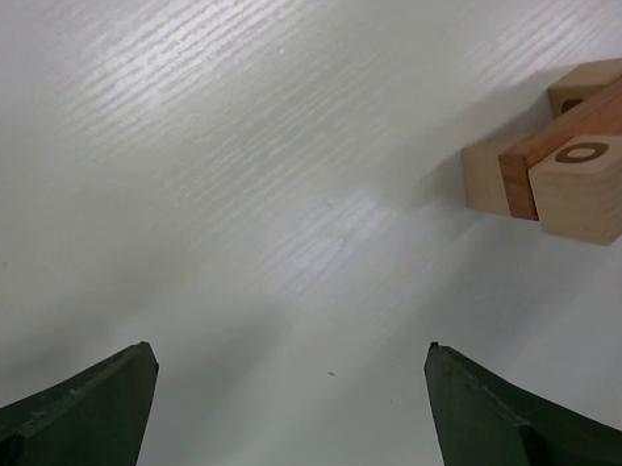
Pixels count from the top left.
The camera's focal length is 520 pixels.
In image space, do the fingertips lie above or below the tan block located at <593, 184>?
below
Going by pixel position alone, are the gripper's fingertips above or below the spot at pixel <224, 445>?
above
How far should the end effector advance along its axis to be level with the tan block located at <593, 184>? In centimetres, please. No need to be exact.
roughly 6 cm
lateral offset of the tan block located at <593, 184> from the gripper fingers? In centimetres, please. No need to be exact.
11 cm to the right
